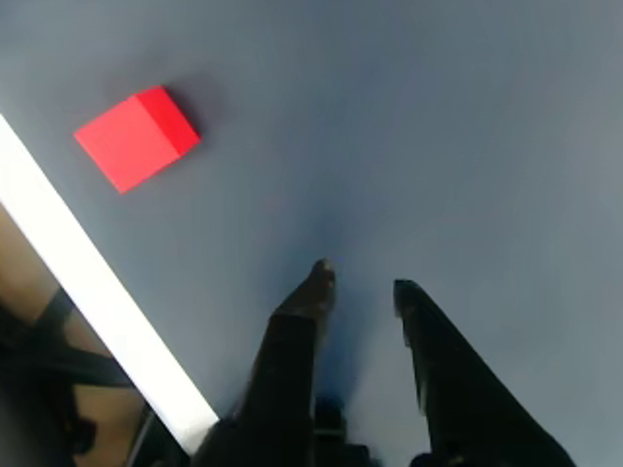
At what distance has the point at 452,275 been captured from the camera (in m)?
0.205

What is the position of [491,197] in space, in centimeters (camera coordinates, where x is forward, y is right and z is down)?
(19.2, 7.5, -1.5)

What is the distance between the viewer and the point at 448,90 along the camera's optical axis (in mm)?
176

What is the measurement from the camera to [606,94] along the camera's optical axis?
17.4 centimetres

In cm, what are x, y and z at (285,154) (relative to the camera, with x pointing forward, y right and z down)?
(18.9, -1.0, -3.1)

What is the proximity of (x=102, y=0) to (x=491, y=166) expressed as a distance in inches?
6.29

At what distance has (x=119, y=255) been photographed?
8.13 inches

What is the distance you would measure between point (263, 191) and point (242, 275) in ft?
0.123

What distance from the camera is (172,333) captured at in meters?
0.218

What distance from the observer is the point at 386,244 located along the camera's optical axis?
7.93 inches

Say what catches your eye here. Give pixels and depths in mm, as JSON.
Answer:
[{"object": "red cube", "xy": [137, 139], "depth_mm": 172}]

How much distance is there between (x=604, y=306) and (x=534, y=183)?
0.226ft

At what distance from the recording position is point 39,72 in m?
0.180

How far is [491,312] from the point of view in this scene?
0.693ft
